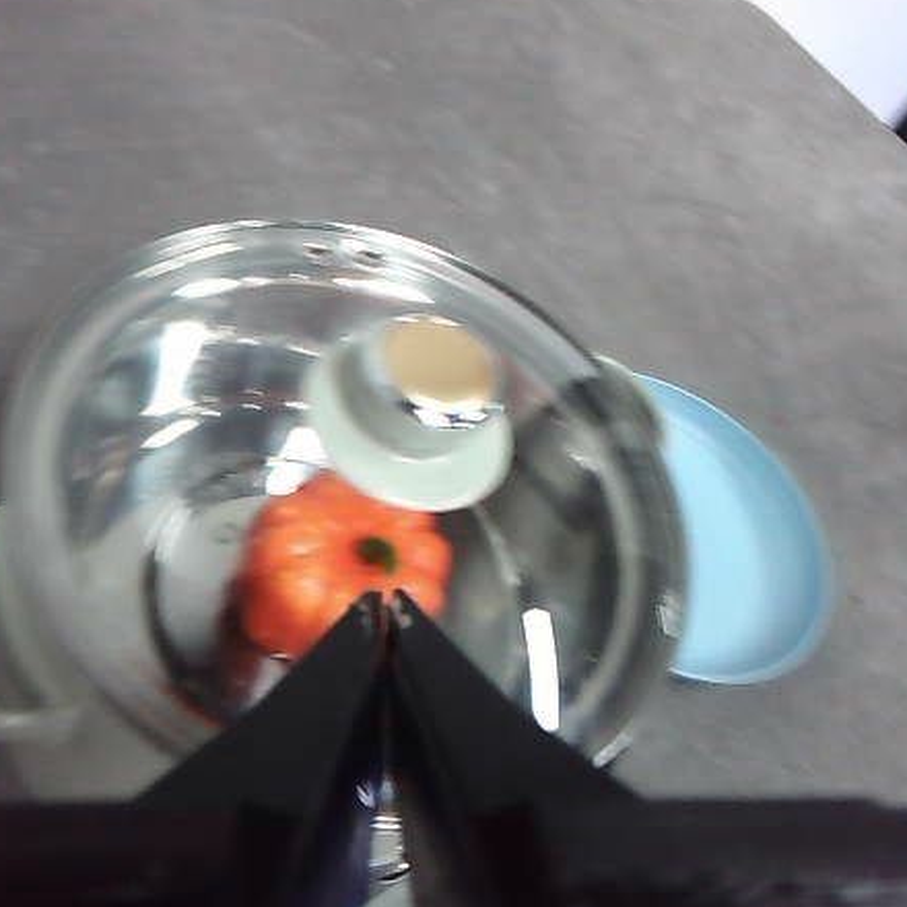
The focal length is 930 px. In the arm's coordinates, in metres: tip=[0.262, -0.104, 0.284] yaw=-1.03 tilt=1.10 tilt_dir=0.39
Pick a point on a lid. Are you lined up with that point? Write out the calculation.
Lid: pixel (256, 357)
Where the gripper would land if it went straight down: below the picture
Gap right in the picture ~ -0.006 m
Gap up in the picture ~ 0.224 m
Picture right, in the arm's axes = (cos(yaw), sin(yaw)) = (cos(-1.03), sin(-1.03)) = (0.515, -0.857)
Picture up, in the arm's axes = (-sin(yaw), cos(yaw)) = (0.857, 0.515)
Move = gap right * picture right + gap up * picture up = -0.006 * (0.515, -0.857) + 0.224 * (0.857, 0.515) = (0.189, 0.121) m
Goal = tip + move = (0.262, -0.104) + (0.189, 0.121) = (0.451, 0.017) m
Distance to move = sqrt(0.189**2 + 0.121**2) = 0.224 m
Lined up (within 0.02 m)? 0.224 >= 0.02, so no
